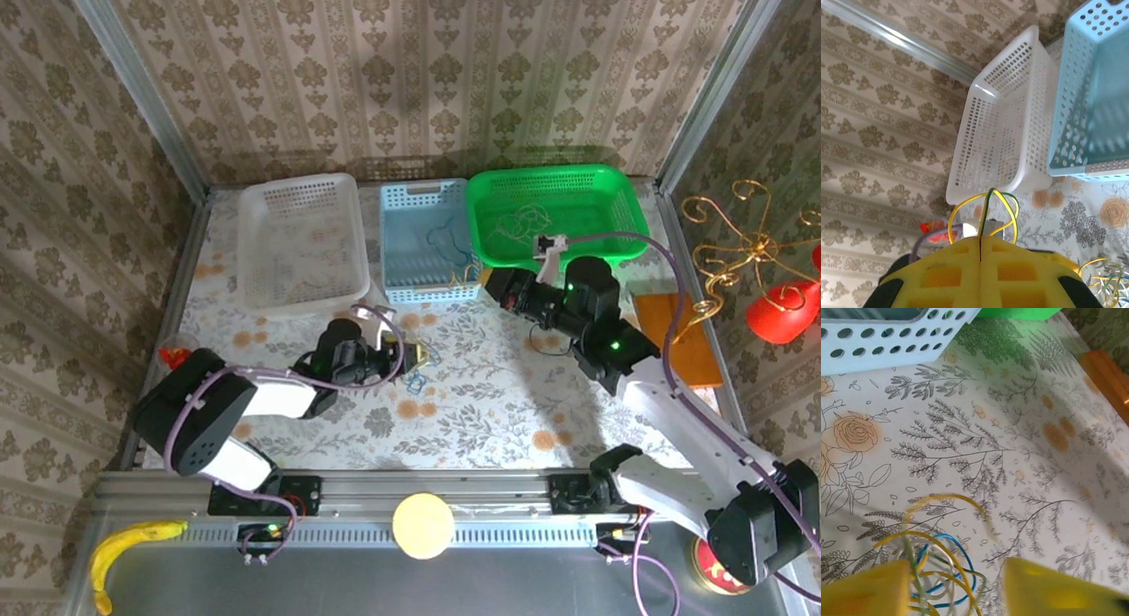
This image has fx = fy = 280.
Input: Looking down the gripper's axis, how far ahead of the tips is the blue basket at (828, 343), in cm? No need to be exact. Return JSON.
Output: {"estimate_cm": 9}
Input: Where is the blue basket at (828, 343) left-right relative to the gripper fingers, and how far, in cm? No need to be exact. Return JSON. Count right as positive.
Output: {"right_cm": -7}
